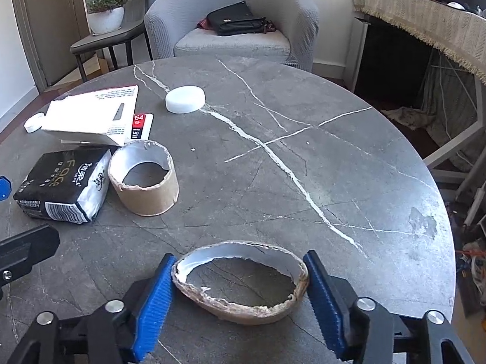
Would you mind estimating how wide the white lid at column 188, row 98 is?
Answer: 1.5 in.
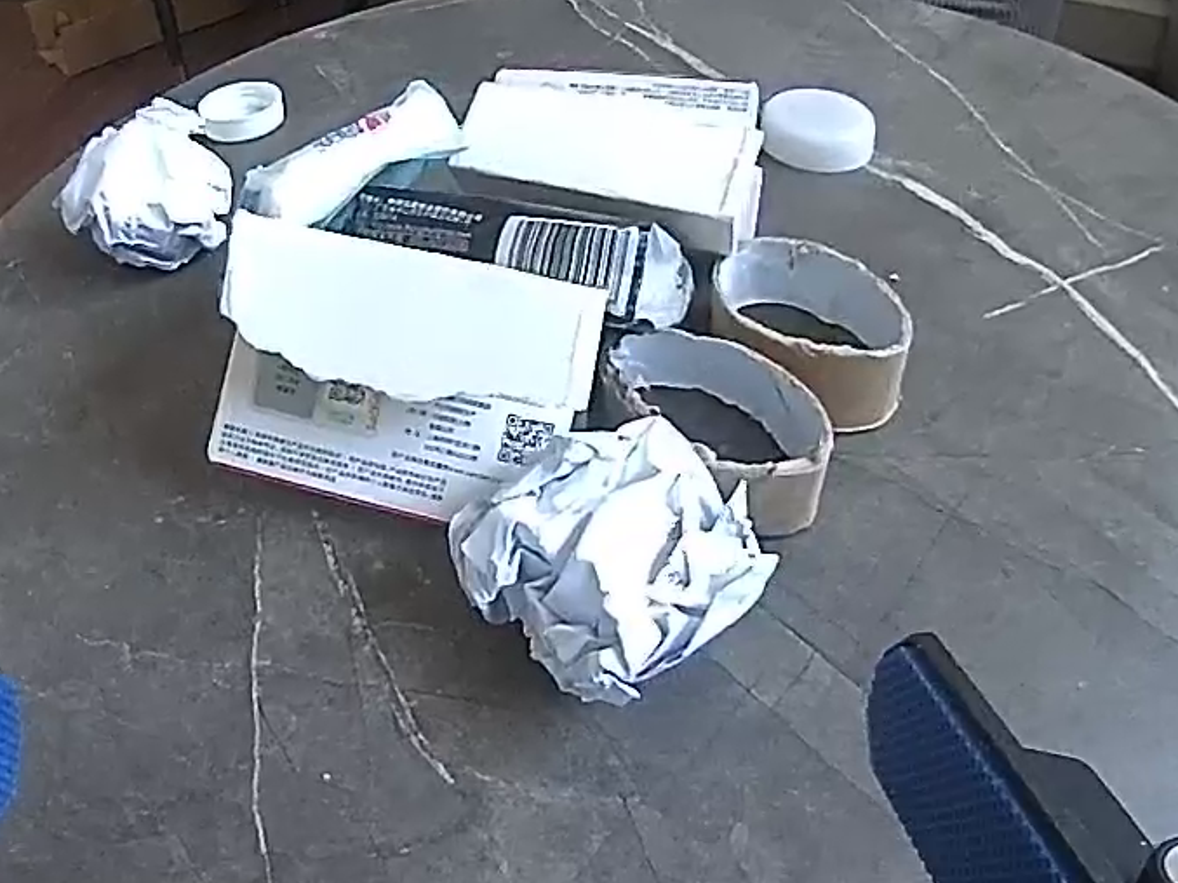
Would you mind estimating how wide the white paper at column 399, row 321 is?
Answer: 1.1 in.
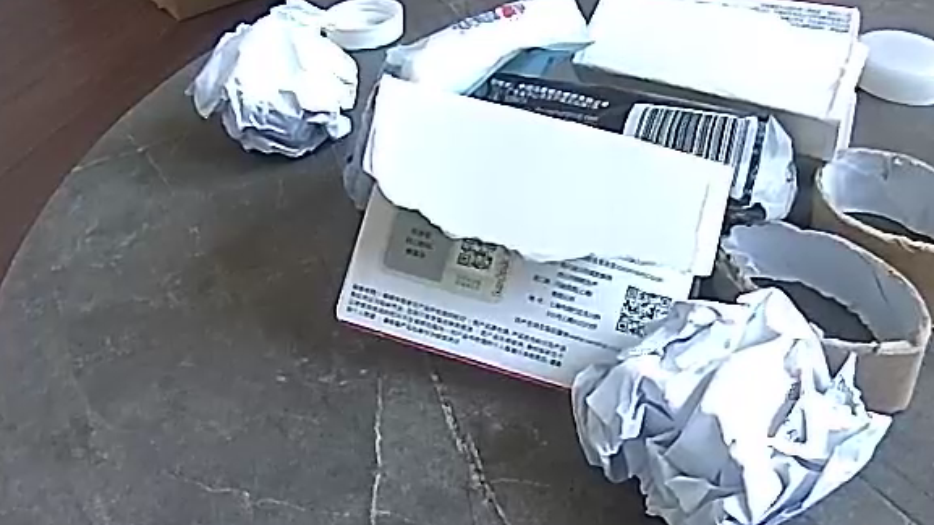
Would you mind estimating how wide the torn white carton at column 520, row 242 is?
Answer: 2.9 in.
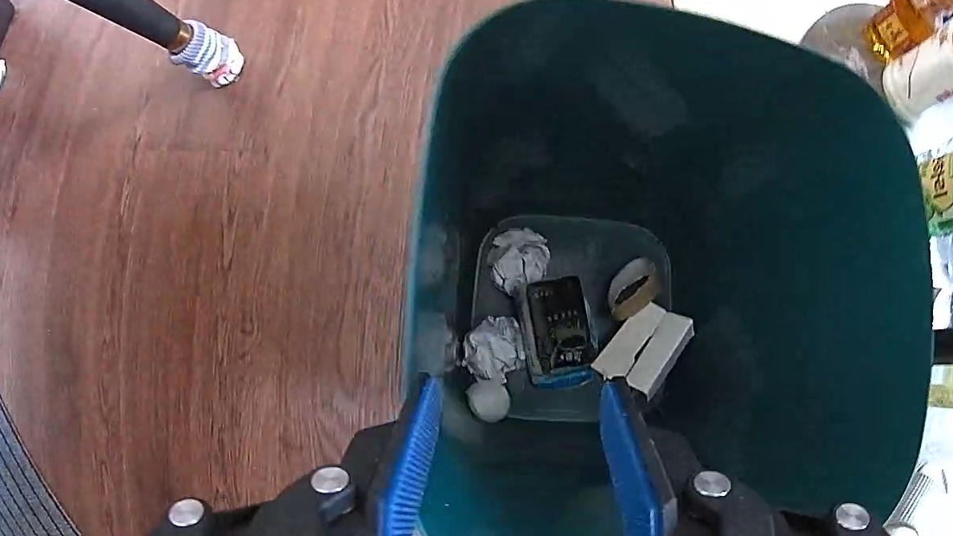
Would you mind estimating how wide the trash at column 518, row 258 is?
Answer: 2.0 in.
